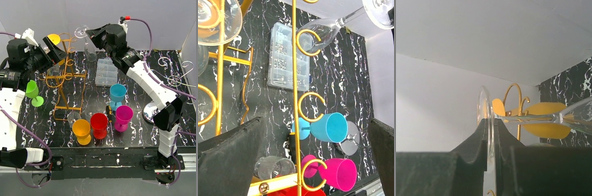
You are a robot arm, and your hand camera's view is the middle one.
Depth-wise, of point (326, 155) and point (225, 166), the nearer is point (225, 166).
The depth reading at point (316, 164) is 60 centimeters.
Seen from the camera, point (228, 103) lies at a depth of 49 centimeters.
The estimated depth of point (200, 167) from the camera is 7 centimeters.
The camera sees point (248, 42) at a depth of 54 centimeters.
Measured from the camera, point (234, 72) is 51 centimeters away.
